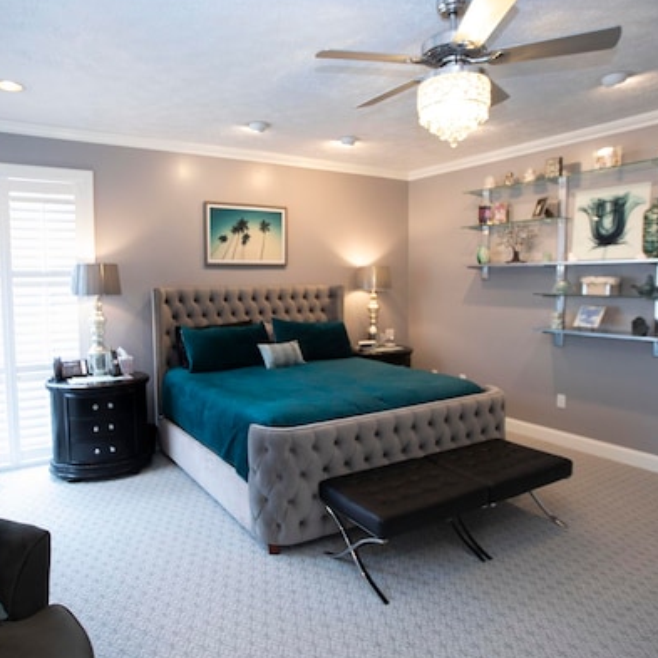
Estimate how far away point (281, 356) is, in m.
4.178
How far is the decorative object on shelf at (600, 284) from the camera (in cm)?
392.3
